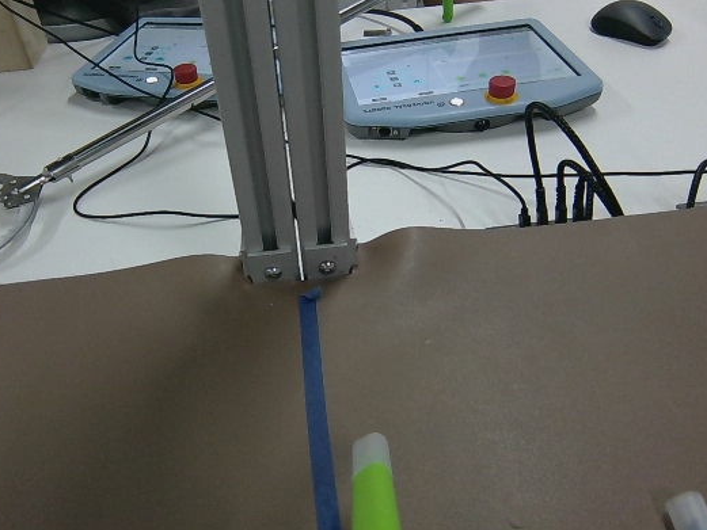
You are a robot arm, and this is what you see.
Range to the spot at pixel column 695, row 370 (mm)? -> 329 millimetres.
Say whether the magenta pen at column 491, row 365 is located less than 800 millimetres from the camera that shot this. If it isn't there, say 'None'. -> None
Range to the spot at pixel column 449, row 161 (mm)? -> 674 millimetres.
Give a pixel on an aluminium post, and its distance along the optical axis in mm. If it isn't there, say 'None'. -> column 278, row 111, 308 millimetres
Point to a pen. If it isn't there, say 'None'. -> column 377, row 519
